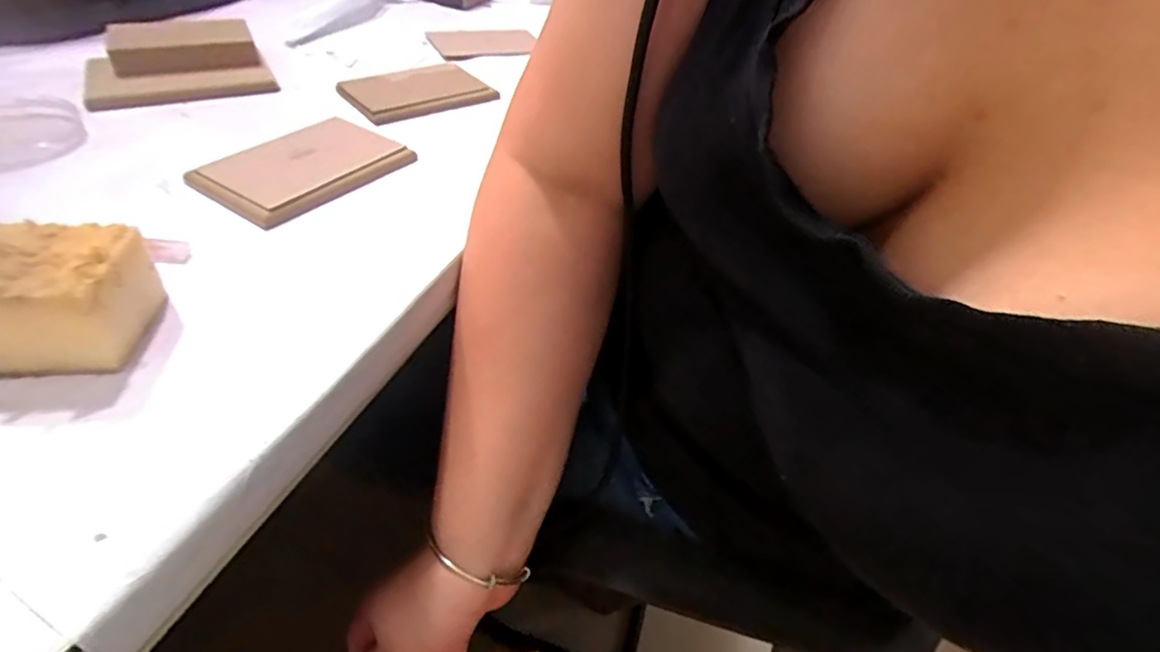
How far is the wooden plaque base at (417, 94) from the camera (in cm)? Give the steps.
Edges: (337, 85), (499, 97)
True size ~ 14.5 cm
Size in the image = sqrt((499 - 337)**2 + (97 - 85)**2) = 162 px
Focal length ~ 570 px
Distance = focal length * true size / size in the image = 570 * 14.5 / 162 = 51.0 cm
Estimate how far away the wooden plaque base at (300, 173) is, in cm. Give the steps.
Edges: (184, 179), (415, 154)
True size ~ 16.0 cm
Size in the image = sqrt((415 - 184)**2 + (179 - 154)**2) = 232 px
Distance = focal length * true size / size in the image = 570 * 16.0 / 232 = 39.3 cm
